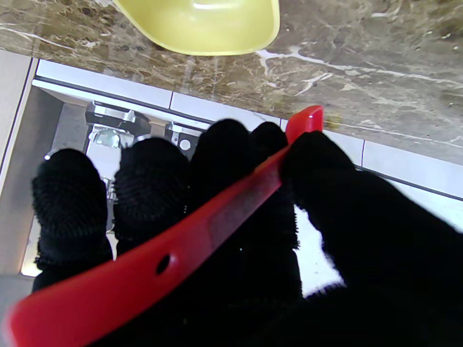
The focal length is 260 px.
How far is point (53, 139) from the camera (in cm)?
48.0
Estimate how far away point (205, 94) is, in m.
0.397
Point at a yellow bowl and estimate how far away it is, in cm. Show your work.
Position in the image: (204, 22)
Edge pixels: (136, 28), (279, 28)
Apparent span = 279 - 136 = 143 px
True span ≈ 9.4 cm
Depth = focal length · true span / apparent span = 260 · 9.4 / 143 = 17.1 cm
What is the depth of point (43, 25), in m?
0.277
